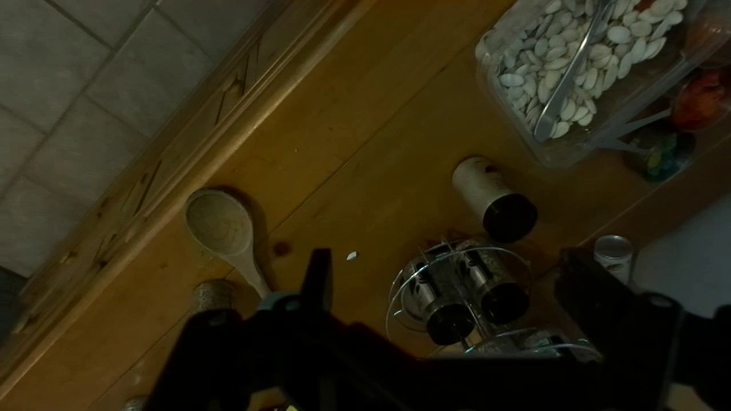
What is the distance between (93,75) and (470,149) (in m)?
1.111

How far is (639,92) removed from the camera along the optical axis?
34.8 cm

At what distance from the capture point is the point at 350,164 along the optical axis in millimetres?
396

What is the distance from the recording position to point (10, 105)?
1094mm

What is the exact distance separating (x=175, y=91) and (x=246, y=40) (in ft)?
0.923

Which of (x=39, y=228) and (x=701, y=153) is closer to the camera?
(x=701, y=153)

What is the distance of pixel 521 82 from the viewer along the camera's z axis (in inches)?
13.45

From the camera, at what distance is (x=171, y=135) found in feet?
3.644

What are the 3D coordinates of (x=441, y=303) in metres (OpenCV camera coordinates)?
(0.069, 0.091, 0.400)

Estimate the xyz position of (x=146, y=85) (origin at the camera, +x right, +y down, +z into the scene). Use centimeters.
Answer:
(-60.5, -33.5, 114.2)

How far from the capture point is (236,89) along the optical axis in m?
0.835

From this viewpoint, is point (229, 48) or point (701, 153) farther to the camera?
point (229, 48)

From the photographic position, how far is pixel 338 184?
40.5 cm

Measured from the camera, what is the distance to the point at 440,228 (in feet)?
1.535

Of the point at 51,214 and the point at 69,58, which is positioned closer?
the point at 69,58

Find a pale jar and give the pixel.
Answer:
(479, 184)

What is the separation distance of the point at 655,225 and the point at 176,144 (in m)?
0.957

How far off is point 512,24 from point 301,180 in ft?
0.726
